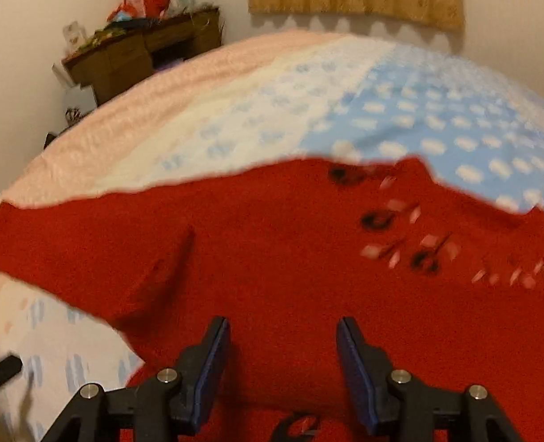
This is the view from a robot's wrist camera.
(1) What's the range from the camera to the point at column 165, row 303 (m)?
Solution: 0.160 m.
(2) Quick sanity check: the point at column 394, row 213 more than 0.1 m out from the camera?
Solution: Yes.
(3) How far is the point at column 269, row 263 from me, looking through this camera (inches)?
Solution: 6.8 in.
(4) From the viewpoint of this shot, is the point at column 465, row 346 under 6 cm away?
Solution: No.
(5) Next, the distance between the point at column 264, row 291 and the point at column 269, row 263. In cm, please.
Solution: 2.0 cm.
